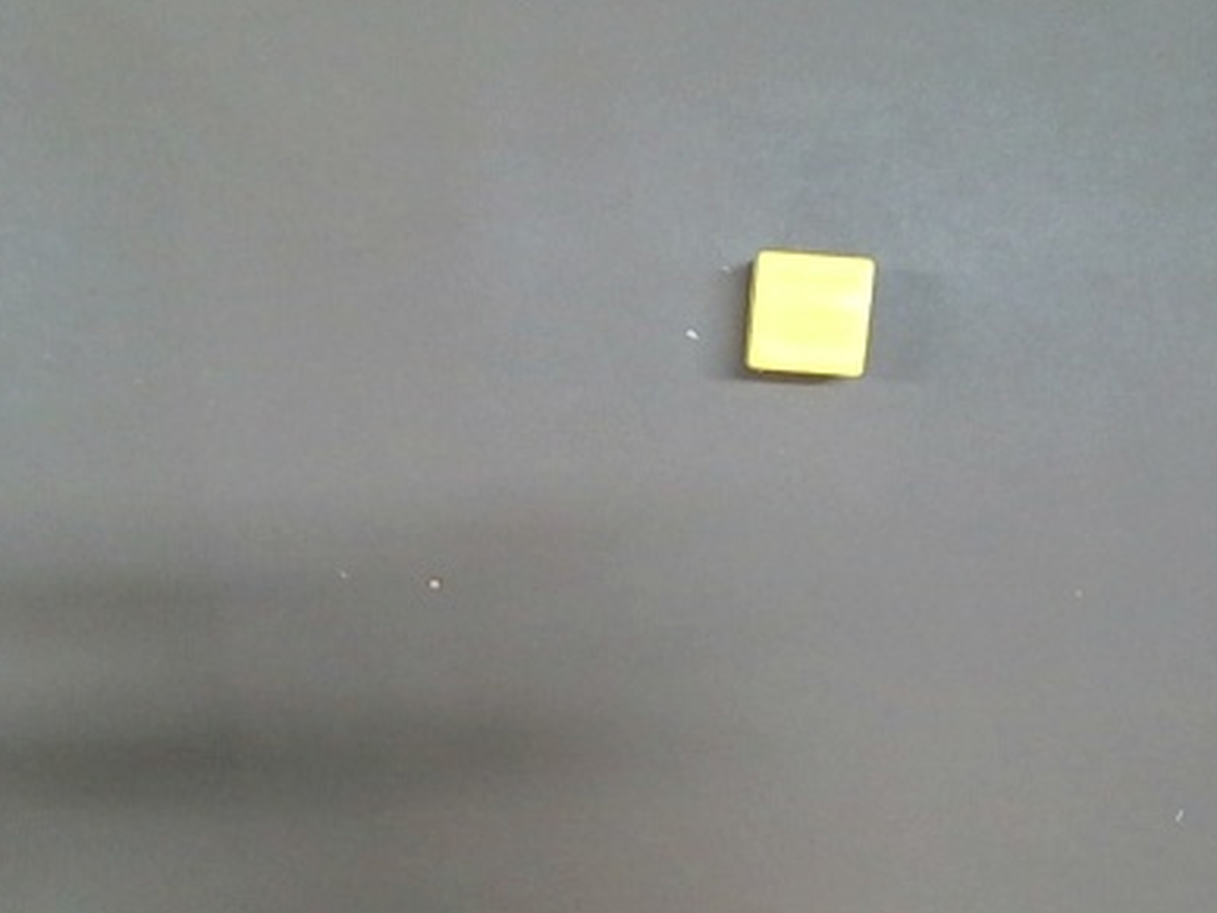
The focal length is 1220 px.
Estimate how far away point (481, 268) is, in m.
0.559
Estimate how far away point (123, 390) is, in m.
0.576
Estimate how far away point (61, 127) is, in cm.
54.9
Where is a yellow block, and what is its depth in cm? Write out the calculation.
Pixel: (810, 318)
Endpoints: (743, 311), (871, 321)
Size in the image = sqrt((871 - 743)**2 + (321 - 311)**2) = 128 px
True size ~ 5.5 cm
Depth = focal length * true size / size in the image = 1220 * 5.5 / 128 = 52.4 cm
